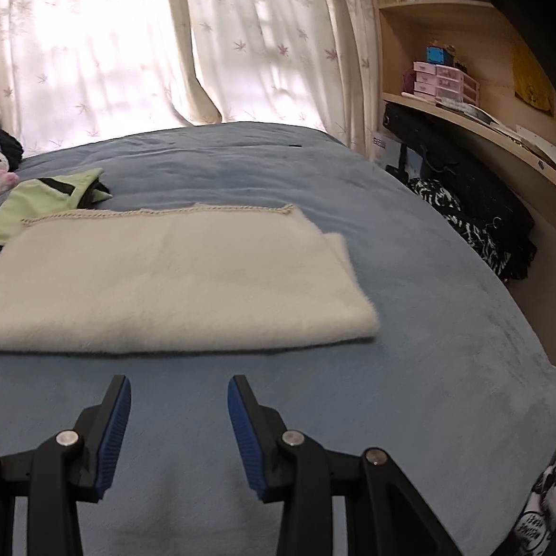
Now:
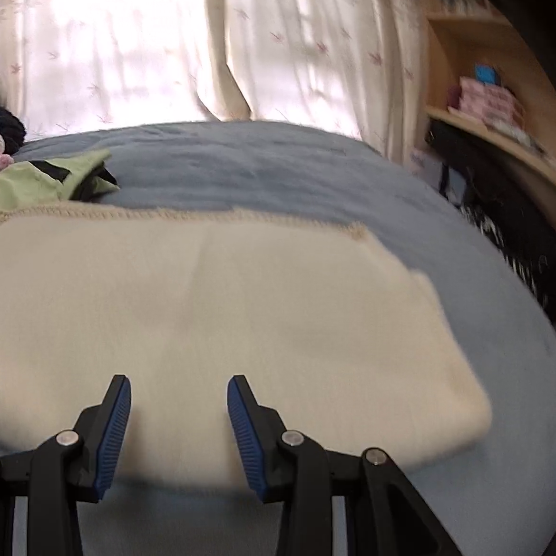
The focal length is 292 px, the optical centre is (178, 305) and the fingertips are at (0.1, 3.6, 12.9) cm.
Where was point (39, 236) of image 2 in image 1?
[59, 234]
